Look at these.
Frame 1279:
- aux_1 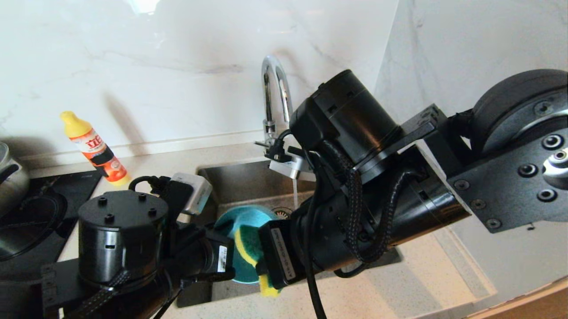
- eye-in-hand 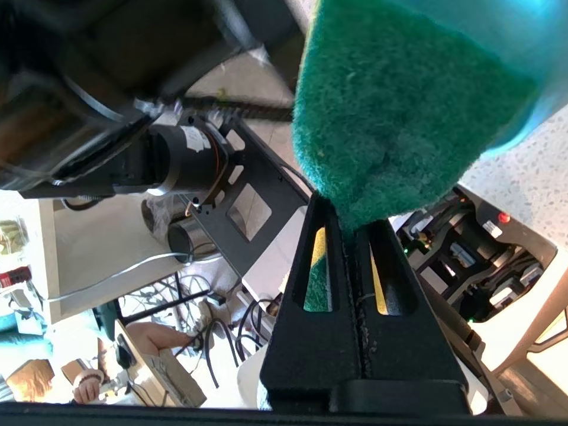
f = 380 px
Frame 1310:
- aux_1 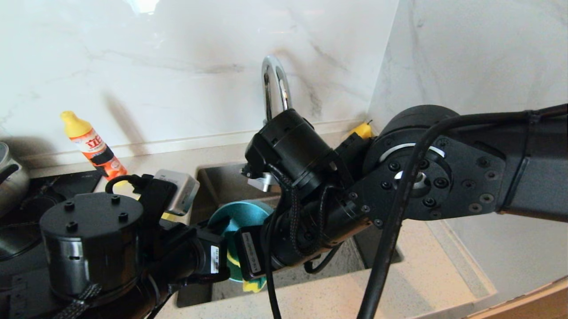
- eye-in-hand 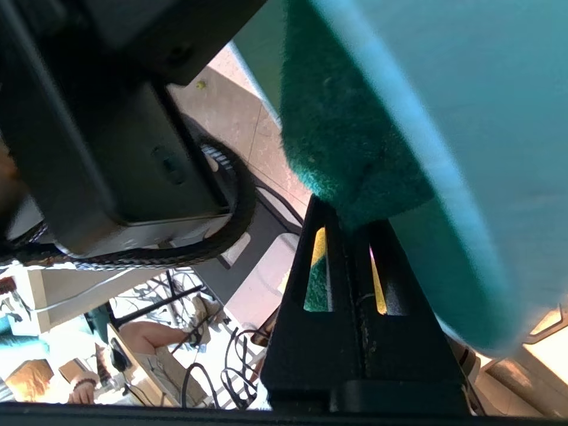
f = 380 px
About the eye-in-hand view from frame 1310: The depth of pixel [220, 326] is 95.4 inches.
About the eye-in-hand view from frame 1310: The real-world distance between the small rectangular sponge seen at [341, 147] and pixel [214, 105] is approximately 72.3 inches.
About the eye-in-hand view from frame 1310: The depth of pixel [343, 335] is 3.0 inches.
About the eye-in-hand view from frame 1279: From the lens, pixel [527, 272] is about 39.1 inches away.
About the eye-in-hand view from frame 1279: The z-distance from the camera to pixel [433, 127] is 3.8 inches.
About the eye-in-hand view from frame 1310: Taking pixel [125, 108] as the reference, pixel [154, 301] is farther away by 87.1 inches.
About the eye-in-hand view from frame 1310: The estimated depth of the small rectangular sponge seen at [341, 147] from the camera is 4.0 inches.
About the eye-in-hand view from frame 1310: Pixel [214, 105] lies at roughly 72.3 inches from the camera.
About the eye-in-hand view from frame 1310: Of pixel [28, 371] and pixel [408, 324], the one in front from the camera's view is pixel [408, 324].
